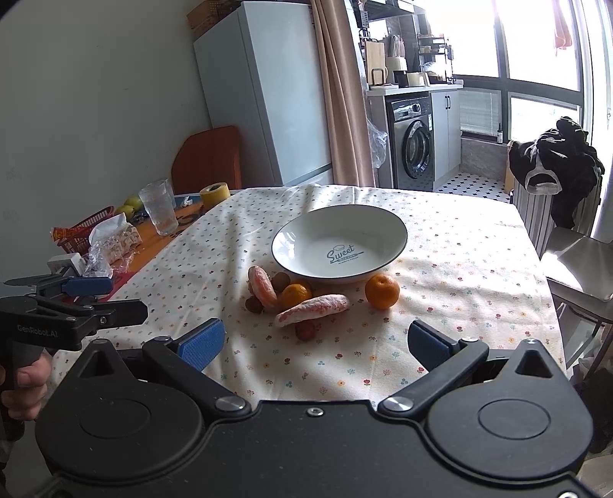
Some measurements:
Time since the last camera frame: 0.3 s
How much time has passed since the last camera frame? The time since the last camera frame is 0.3 s.
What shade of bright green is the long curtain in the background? It is pinkish-brown, not green.
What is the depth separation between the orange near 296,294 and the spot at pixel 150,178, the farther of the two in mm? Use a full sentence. From the camera, the spot at pixel 150,178 is more distant than the orange near 296,294 by 958 millimetres.
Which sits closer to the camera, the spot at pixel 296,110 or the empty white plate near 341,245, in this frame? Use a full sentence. In the comparison between the spot at pixel 296,110 and the empty white plate near 341,245, the closer to the camera is the empty white plate near 341,245.
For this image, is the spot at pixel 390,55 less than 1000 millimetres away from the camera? No
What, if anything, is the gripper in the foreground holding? Nothing.
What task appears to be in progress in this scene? The task appears to be picking up the food-like items from the table and placing them in the white dish.
